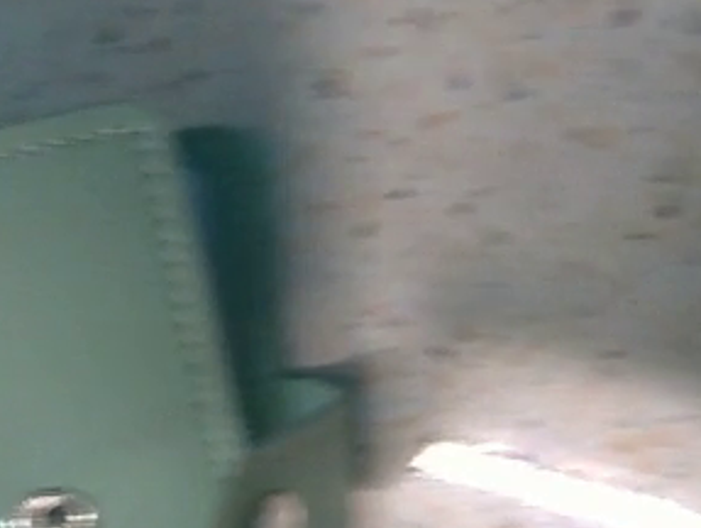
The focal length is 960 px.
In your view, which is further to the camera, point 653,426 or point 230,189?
point 230,189

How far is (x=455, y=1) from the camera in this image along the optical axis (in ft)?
0.44

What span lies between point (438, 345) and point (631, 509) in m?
0.04

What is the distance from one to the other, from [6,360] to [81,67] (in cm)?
5.9

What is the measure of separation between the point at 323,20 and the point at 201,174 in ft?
0.11

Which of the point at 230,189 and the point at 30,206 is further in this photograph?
the point at 230,189

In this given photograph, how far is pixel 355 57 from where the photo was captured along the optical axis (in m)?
0.14

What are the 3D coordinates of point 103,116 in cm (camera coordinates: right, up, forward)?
(-2.9, 1.8, 11.9)

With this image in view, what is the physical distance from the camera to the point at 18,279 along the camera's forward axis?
12.2 cm

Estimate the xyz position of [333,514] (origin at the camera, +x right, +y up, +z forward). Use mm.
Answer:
(-2, -40, 154)

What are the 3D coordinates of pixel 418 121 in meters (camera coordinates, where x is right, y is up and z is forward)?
(0.010, 0.021, 0.141)

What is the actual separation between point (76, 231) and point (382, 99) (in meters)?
0.05

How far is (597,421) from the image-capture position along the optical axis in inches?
5.40

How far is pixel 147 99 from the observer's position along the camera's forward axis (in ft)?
0.52

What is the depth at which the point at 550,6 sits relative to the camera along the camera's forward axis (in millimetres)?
129

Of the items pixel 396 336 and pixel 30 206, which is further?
pixel 396 336

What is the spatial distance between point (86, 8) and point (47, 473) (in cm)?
7.6

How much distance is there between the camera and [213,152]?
15.6 cm

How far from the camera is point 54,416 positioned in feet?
0.42

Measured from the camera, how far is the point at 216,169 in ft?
0.51
